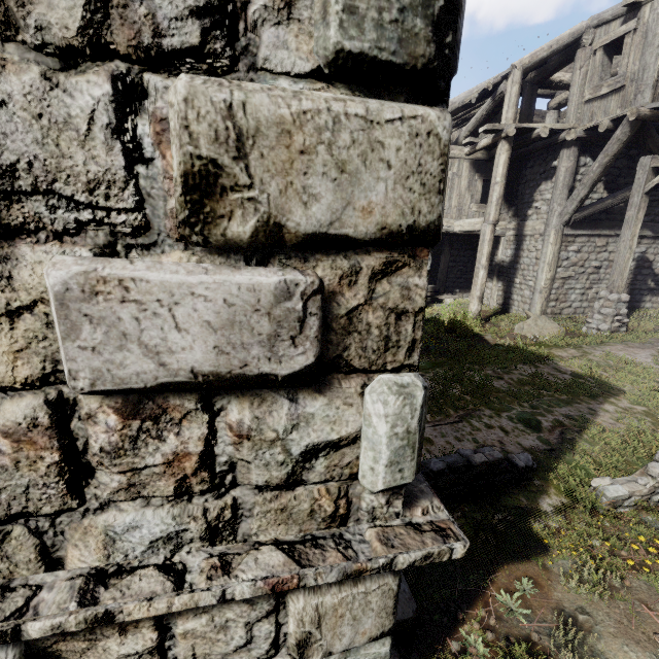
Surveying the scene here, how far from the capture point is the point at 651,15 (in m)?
8.16

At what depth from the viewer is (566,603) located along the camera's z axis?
313 cm

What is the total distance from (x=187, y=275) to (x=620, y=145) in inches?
493

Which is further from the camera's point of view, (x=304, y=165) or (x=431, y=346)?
(x=431, y=346)

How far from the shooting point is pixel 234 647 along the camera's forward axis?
1.95m

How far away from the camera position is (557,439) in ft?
16.2

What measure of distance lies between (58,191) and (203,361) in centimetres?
80

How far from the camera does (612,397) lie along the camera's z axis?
591cm

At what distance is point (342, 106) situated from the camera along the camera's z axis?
4.13 feet

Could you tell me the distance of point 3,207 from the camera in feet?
3.83

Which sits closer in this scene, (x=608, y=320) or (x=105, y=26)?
(x=105, y=26)

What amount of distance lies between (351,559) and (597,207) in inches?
521

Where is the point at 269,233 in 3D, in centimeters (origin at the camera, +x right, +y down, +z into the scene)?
(-24, -38, 131)

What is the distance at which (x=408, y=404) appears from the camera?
1.65m

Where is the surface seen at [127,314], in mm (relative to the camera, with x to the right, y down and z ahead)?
(-788, -58, 1283)

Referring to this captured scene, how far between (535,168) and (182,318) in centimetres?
1469

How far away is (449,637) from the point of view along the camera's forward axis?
2.96 metres

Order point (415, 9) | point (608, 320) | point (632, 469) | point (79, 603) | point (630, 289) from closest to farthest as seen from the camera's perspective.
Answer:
point (415, 9)
point (79, 603)
point (632, 469)
point (608, 320)
point (630, 289)

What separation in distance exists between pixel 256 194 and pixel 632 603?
472 centimetres

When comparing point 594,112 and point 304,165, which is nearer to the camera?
point 304,165

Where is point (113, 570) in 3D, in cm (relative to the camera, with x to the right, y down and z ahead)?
(-104, 117, 159)

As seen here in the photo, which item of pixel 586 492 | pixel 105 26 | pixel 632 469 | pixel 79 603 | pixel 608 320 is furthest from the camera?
pixel 608 320

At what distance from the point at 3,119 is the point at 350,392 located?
167 centimetres
